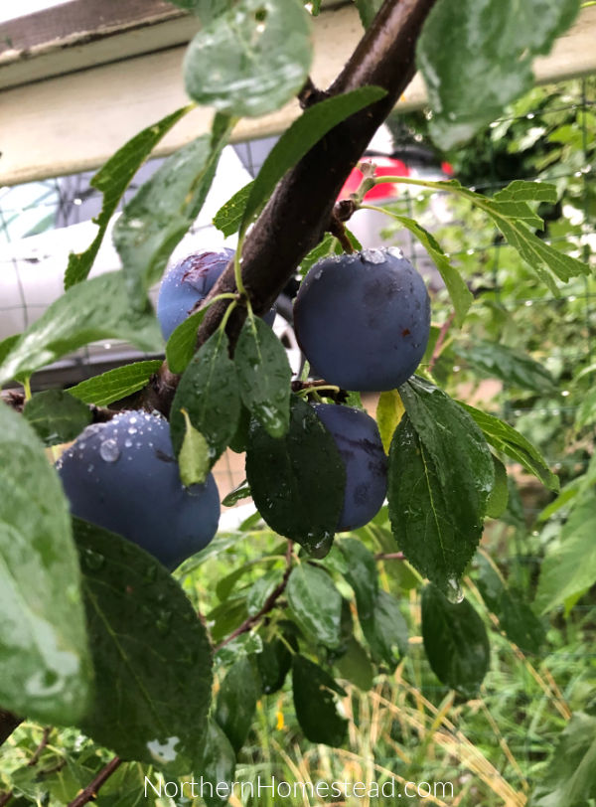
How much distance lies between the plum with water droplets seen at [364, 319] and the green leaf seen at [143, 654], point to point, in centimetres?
10.3
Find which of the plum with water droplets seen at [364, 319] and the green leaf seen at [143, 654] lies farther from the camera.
plum with water droplets
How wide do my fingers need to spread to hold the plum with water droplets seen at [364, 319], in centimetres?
3.7
